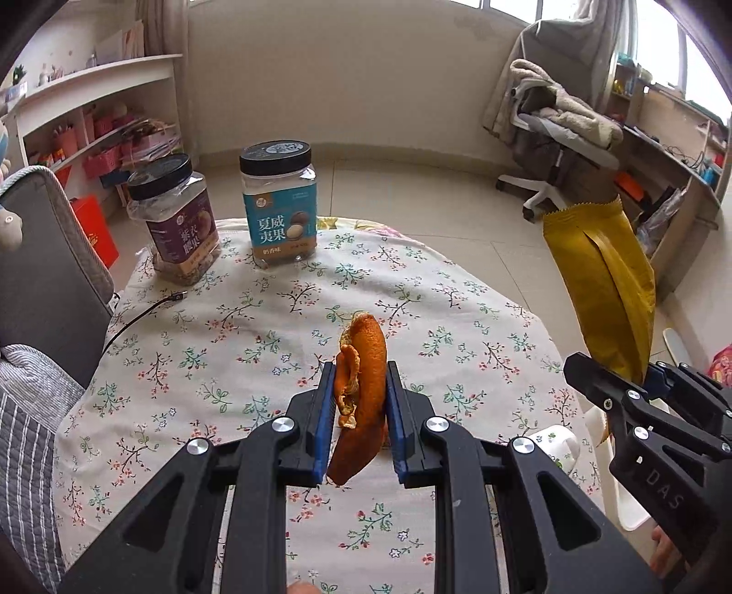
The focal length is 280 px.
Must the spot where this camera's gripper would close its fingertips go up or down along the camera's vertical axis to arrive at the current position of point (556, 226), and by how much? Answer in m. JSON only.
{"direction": "up", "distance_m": 0.070}

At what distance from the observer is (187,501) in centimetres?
4.2

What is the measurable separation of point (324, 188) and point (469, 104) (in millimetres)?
950

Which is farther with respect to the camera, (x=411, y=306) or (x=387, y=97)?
(x=387, y=97)

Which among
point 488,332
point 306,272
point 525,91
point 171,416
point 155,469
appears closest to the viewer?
point 155,469

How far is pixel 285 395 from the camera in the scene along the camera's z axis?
261 mm

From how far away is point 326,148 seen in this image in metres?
1.37

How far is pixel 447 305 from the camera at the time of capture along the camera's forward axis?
13.87 inches

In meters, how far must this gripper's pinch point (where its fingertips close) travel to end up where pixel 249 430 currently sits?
0.17

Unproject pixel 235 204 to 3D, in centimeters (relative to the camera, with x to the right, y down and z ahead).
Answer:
(-52.9, -41.5, 105.8)

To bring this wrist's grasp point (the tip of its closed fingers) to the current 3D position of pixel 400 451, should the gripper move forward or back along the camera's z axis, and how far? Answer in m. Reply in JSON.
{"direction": "back", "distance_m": 0.061}

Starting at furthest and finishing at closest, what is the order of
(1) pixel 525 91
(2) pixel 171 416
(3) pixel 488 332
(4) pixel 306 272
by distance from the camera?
(1) pixel 525 91 → (4) pixel 306 272 → (3) pixel 488 332 → (2) pixel 171 416

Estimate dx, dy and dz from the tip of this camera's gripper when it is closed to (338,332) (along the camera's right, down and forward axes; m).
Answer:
(-0.025, -0.001, 0.190)

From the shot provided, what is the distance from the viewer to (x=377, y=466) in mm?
219

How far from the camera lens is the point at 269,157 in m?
0.29

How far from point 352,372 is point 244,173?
29.6 centimetres

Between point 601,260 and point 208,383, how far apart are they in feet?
1.10

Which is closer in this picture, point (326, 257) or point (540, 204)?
point (326, 257)

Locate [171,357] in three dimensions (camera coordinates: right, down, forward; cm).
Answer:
(-22.1, 6.5, 27.2)

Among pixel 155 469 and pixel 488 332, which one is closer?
pixel 155 469

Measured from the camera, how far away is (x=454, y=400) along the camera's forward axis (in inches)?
10.54

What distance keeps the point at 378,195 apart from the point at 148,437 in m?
1.14

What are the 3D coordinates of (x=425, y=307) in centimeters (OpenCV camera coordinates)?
(8.2, 0.6, 35.1)

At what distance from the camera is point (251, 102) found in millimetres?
1109

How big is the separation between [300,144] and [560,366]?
44.7cm

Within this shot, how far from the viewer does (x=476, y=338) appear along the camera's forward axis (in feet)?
1.06

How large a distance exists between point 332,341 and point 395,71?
143.6 centimetres
